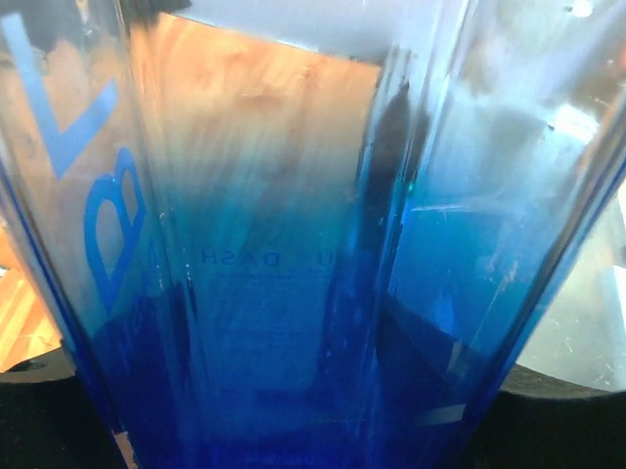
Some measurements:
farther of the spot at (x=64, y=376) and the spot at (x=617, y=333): The spot at (x=617, y=333).
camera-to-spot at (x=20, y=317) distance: 393 millimetres.
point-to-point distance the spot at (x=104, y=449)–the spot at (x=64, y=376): 15 millimetres.
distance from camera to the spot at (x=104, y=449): 67 millimetres.
